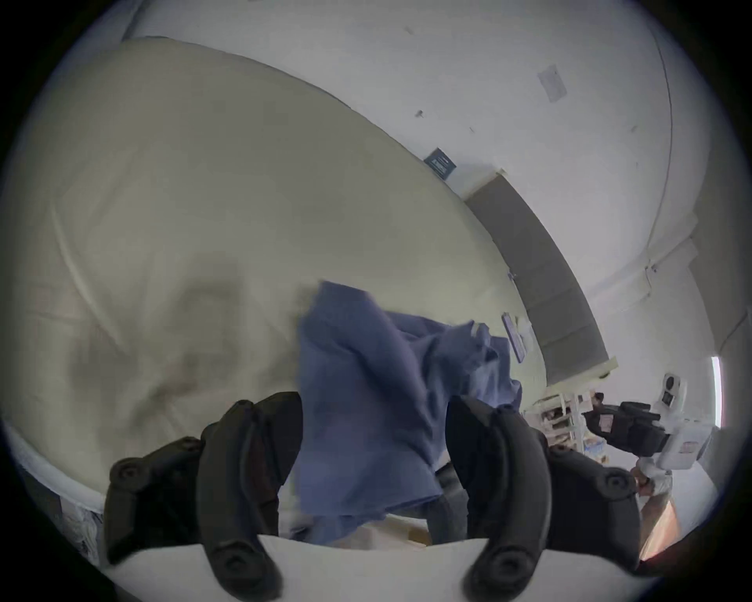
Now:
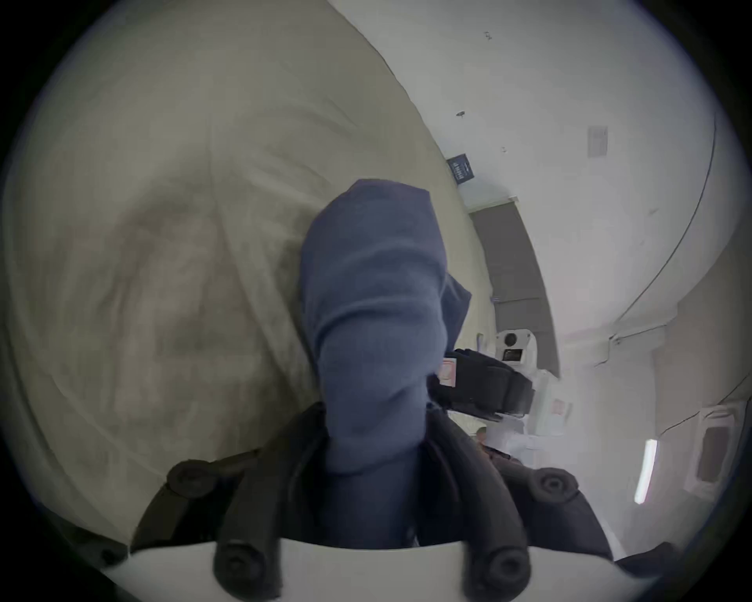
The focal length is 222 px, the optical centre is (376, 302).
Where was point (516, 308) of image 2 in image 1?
[537, 278]
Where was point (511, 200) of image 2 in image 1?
[498, 173]
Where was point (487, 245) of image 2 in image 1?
[491, 226]
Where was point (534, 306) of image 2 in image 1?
[552, 268]
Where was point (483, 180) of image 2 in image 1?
[465, 164]
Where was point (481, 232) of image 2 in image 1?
[481, 214]
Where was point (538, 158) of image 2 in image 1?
[506, 124]
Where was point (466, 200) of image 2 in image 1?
[457, 190]
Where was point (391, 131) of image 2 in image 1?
[355, 174]
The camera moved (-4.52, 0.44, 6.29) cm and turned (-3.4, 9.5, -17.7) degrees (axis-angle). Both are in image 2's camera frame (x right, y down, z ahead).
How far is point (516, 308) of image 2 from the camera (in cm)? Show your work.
Match in image 1: (537, 278)
Lens distortion: too large to triangulate
Estimated depth ≈ 85.3 cm
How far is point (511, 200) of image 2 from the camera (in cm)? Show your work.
Match in image 1: (498, 173)
Lens distortion: too large to triangulate
Estimated depth ≈ 109.1 cm
